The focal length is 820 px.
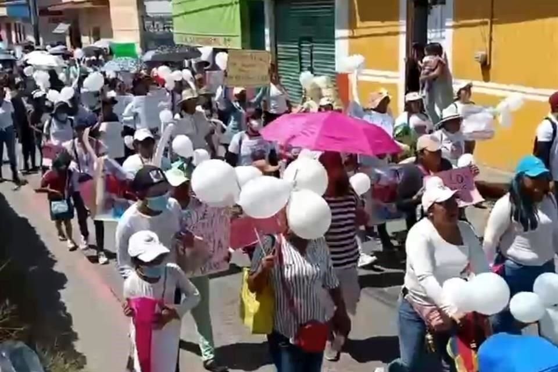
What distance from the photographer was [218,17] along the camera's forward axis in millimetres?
22312

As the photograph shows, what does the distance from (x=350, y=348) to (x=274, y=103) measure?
19.1ft

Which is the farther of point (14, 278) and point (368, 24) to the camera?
point (368, 24)

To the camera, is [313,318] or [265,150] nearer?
[313,318]

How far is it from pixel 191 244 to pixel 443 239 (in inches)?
67.1

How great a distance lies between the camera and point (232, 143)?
864 cm

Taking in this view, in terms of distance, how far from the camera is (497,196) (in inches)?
384

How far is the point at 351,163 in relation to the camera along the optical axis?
7.12m

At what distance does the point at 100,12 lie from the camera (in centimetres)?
3450

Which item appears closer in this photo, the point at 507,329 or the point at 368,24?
the point at 507,329

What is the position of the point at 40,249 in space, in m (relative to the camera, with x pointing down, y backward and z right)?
(0.72, -9.27, -2.70)

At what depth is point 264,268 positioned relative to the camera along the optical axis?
166 inches

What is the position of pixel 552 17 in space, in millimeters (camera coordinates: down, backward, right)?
(-2213, -10758, 3597)

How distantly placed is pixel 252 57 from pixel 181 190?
4.64 meters

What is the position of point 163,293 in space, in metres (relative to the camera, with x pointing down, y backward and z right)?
(0.59, -4.51, -0.64)

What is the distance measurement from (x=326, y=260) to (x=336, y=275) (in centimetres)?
90

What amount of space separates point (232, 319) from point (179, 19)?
66.3 ft

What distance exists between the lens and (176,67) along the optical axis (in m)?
18.6

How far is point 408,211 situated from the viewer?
7461mm

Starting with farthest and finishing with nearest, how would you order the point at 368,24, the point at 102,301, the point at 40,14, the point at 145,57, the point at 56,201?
the point at 40,14
the point at 145,57
the point at 368,24
the point at 56,201
the point at 102,301

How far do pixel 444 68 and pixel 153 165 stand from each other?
6.90 meters

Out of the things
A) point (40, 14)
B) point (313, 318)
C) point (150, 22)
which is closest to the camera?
point (313, 318)

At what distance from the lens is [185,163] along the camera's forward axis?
24.1 ft
